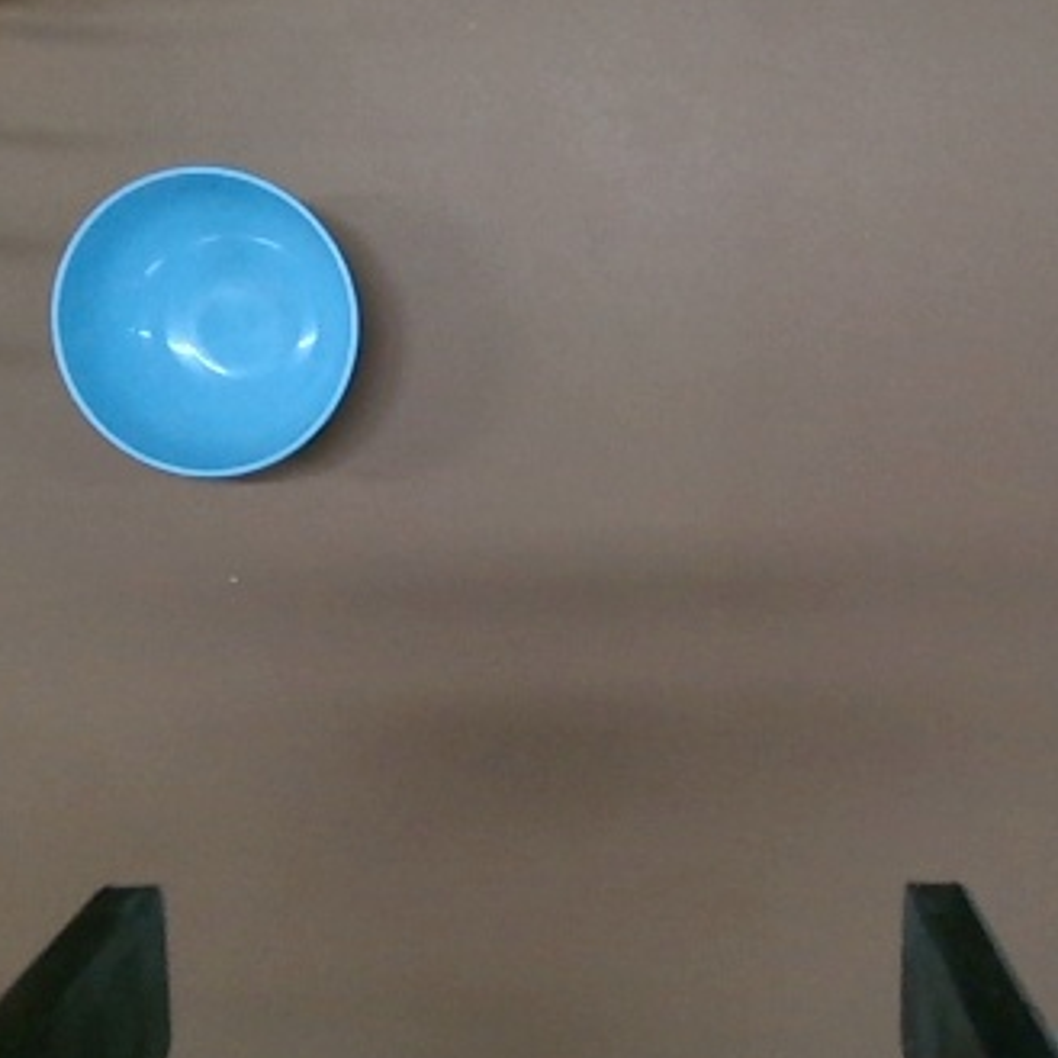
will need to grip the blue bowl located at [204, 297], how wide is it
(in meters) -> About 0.132 meters across.
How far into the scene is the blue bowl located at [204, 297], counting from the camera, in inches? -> 22.8 inches, roughly.
